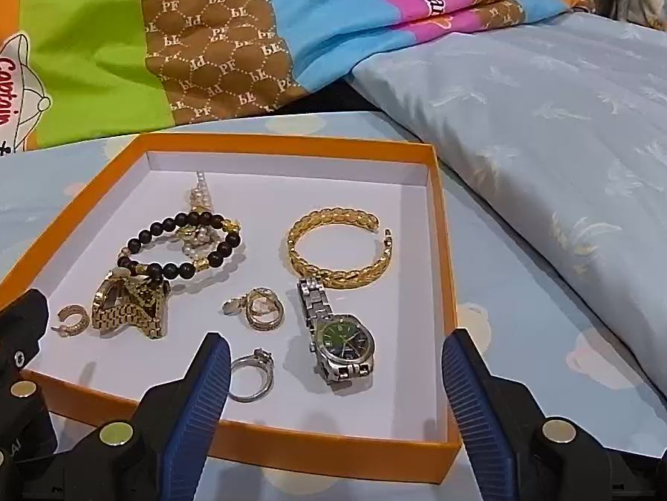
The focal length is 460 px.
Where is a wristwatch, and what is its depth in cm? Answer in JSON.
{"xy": [343, 345], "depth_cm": 18.4}
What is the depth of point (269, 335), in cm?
20.4
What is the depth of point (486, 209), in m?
0.286
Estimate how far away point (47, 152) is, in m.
0.355
